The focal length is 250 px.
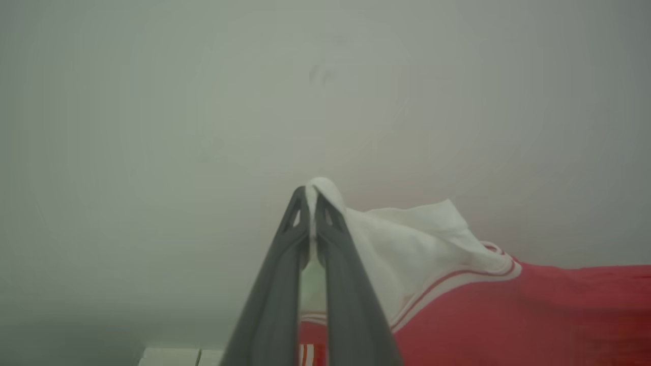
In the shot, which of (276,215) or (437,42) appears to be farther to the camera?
(276,215)

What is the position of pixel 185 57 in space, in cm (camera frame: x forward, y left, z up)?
(22.8, 12.9, 10.9)

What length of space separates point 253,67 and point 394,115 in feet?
0.474

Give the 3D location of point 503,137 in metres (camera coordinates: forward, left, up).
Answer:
(0.261, -0.192, 0.039)

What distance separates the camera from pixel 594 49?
0.227 m

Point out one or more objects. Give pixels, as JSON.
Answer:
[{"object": "garment", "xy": [508, 314]}]

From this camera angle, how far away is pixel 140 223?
309 mm

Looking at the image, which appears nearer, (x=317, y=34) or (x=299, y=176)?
(x=317, y=34)

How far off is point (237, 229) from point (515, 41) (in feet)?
1.168

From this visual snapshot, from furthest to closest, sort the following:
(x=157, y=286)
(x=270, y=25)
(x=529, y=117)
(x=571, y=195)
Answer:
(x=157, y=286)
(x=571, y=195)
(x=529, y=117)
(x=270, y=25)

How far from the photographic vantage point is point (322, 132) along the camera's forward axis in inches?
10.18

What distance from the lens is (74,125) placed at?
0.838 feet

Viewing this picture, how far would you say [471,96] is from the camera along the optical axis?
0.243m

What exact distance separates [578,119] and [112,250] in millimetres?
587

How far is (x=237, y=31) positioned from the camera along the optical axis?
0.720ft

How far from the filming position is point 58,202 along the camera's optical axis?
0.291 meters

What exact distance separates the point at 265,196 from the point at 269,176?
2.7 cm

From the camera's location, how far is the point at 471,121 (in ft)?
0.834
